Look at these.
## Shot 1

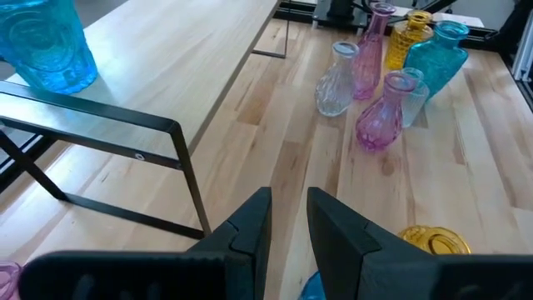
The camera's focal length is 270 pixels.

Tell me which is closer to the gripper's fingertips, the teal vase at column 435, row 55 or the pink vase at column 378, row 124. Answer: the pink vase
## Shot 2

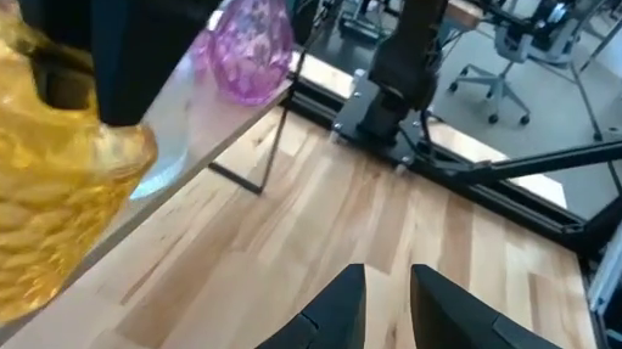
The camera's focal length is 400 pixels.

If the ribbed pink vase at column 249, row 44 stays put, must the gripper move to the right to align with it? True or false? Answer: false
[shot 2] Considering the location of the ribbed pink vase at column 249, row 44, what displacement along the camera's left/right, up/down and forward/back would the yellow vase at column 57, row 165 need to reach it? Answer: 0.5 centimetres to the right, 10.5 centimetres up and 16.9 centimetres forward
